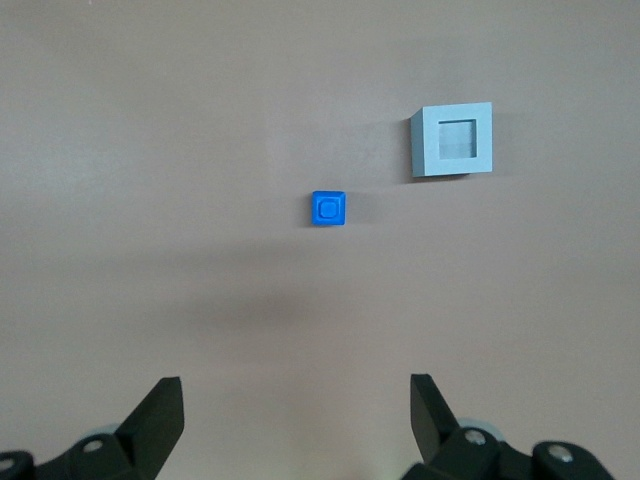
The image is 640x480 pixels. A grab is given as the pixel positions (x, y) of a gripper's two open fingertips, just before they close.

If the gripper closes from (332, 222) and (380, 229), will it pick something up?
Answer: No

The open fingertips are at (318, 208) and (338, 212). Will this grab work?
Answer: No

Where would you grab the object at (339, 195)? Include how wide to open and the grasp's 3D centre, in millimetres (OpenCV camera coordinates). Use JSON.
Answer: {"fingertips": [[305, 207], [351, 207]], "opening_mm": 66, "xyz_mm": [6, -48, 562]}

